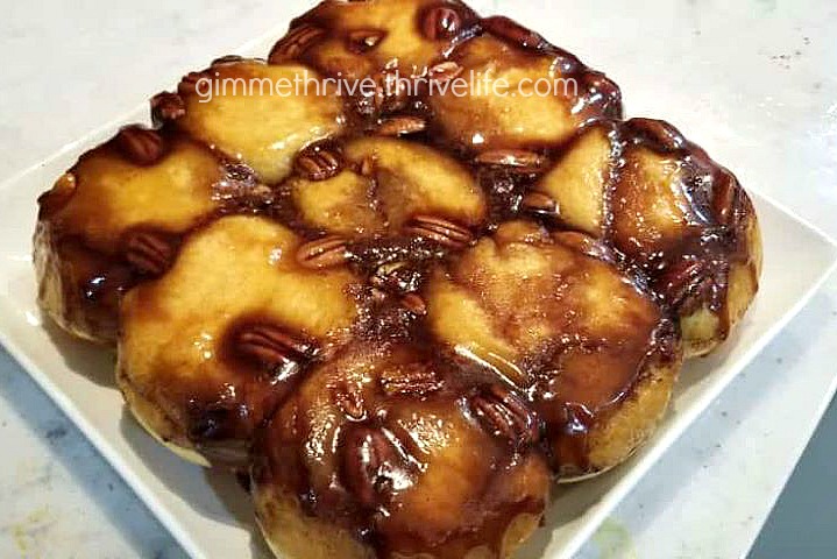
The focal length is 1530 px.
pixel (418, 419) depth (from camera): 0.494 m.
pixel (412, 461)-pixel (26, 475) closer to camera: Pixel (412, 461).
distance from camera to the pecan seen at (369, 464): 0.485 m.
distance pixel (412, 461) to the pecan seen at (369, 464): 0.014 m.
